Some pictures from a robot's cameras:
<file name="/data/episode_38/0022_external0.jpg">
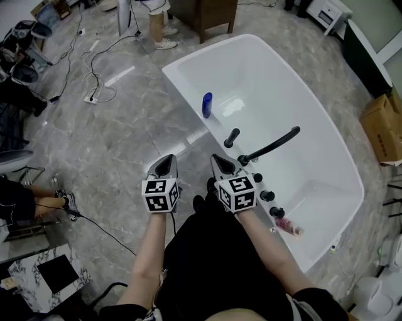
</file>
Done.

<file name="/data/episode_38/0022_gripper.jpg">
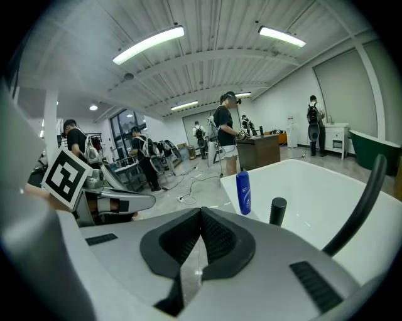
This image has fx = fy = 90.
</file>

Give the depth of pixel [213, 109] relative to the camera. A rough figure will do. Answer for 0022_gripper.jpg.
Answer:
4.5 m from the camera.
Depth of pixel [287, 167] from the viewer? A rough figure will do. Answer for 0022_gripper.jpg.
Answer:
Somewhere near 0.6 m.
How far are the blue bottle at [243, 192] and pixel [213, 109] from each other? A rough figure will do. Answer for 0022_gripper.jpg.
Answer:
approx 5.0 m
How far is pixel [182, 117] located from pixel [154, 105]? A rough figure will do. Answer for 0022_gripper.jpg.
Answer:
Roughly 1.5 m in a straight line.
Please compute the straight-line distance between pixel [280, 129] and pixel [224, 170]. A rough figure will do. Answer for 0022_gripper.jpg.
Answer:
Just about 3.4 m.
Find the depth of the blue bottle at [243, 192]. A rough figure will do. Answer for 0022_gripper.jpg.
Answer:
Around 0.3 m.
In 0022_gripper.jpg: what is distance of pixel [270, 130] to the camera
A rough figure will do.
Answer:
Maybe 4.0 m.
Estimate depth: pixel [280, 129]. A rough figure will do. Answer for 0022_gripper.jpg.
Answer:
3.4 m.
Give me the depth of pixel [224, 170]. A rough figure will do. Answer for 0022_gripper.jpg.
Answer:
Approximately 2.4 m.
